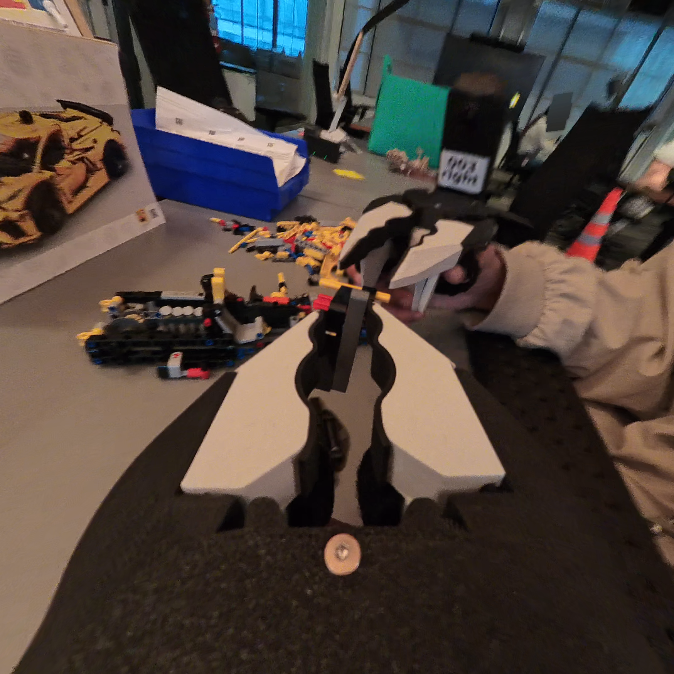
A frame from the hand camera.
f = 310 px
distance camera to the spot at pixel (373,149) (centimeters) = 130.4
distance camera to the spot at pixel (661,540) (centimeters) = 23.6
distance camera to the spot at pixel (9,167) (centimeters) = 27.7
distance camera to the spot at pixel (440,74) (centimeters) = 471.9
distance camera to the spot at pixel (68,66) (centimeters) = 31.0
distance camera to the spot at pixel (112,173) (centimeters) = 37.8
